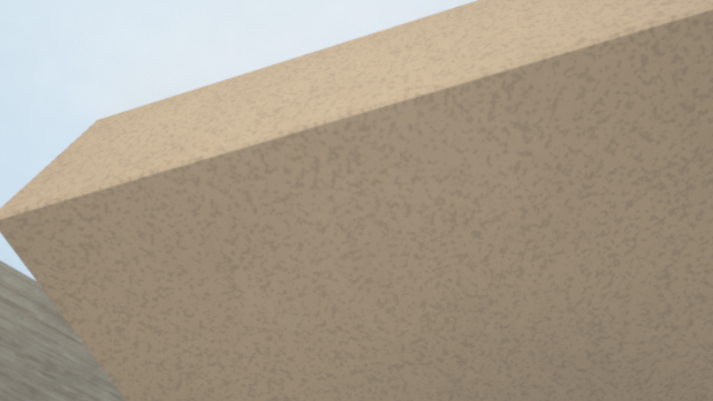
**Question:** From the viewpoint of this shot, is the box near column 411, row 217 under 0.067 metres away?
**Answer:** Nope

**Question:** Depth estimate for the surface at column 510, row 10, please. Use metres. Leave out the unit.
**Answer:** 0.143

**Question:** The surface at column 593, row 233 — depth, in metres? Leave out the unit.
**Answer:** 0.130

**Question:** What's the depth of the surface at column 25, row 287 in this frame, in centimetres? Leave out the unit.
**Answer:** 104.2

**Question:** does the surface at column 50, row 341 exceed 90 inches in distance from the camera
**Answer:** Nope

